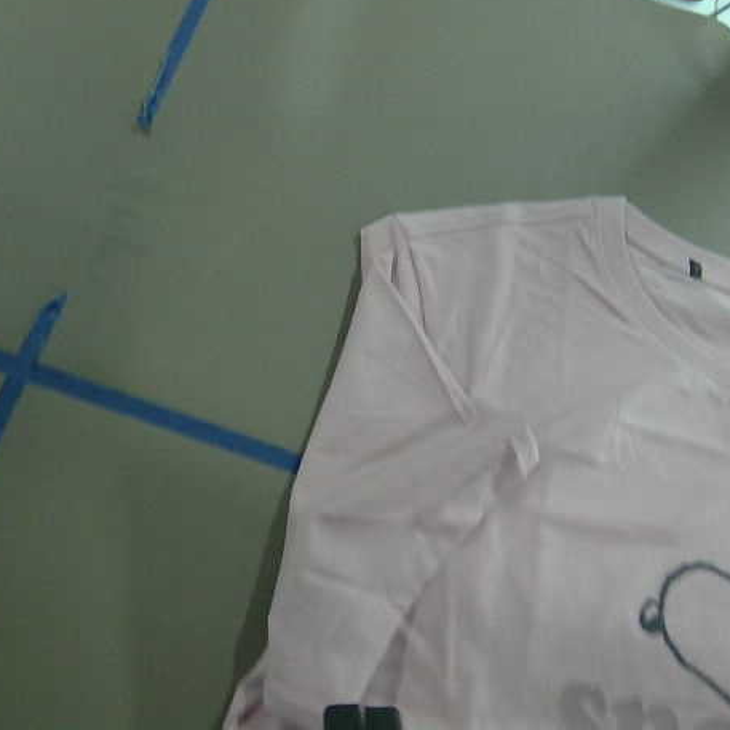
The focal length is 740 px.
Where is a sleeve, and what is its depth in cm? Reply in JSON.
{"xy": [403, 470], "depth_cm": 36.8}
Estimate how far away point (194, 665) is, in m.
0.317
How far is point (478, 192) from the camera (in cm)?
45.0
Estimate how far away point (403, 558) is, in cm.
34.8
